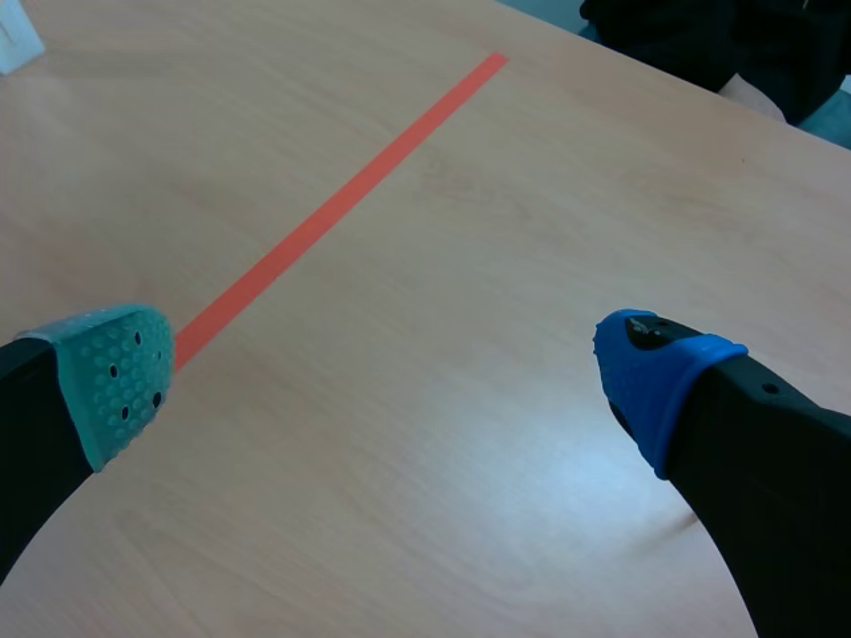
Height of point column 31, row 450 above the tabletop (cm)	22.9
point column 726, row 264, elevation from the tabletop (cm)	0.0
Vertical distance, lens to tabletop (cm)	31.0
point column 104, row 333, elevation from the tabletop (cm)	22.9
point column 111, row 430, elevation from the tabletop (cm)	21.6
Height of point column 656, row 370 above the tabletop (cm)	23.0
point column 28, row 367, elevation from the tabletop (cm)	23.7
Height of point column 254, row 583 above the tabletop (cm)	0.0
